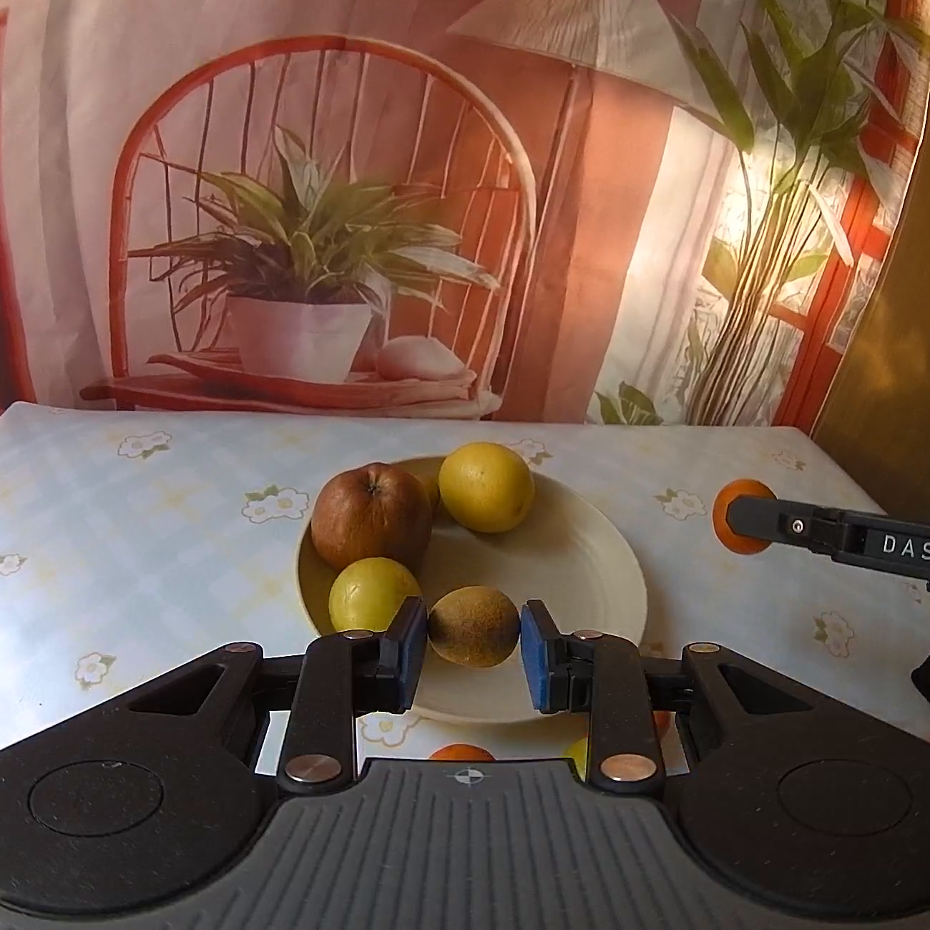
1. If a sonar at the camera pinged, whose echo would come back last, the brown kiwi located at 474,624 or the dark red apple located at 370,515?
The dark red apple.
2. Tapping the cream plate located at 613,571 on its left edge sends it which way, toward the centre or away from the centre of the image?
Away from the centre.
